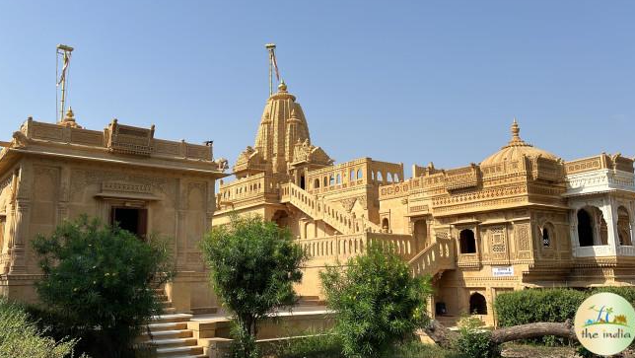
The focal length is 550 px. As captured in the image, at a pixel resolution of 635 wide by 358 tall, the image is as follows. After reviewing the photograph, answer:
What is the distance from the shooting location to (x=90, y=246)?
13.1 m

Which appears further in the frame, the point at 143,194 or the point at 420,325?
the point at 143,194

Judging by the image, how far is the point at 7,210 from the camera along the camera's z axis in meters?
17.5

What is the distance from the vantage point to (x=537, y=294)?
1788 cm

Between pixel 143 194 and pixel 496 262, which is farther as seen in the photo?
pixel 496 262

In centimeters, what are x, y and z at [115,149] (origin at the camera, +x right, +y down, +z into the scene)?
(-674, -99, 1817)

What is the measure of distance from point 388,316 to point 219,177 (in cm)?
1014

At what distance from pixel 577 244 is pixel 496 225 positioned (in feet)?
11.2

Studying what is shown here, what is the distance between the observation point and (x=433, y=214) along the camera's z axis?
2487cm

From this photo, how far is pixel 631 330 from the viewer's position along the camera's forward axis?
11698 mm

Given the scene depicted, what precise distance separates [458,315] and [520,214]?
4.95 metres

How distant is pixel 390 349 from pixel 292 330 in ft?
13.5

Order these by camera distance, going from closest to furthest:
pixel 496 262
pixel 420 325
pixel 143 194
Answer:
pixel 420 325 < pixel 143 194 < pixel 496 262

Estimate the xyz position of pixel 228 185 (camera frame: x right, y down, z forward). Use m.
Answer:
(-6.41, 0.50, 39.16)

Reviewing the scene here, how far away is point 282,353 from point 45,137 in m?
10.1

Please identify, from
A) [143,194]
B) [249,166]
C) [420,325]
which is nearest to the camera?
[420,325]

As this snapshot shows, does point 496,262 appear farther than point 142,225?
Yes

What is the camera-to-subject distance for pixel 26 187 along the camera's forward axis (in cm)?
1651

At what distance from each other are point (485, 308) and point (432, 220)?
4627 millimetres

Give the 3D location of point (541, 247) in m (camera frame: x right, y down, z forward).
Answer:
(8.81, 2.67, 21.53)

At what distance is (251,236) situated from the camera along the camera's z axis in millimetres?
14014

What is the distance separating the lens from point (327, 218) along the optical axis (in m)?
29.3

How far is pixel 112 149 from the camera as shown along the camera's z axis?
18138 millimetres
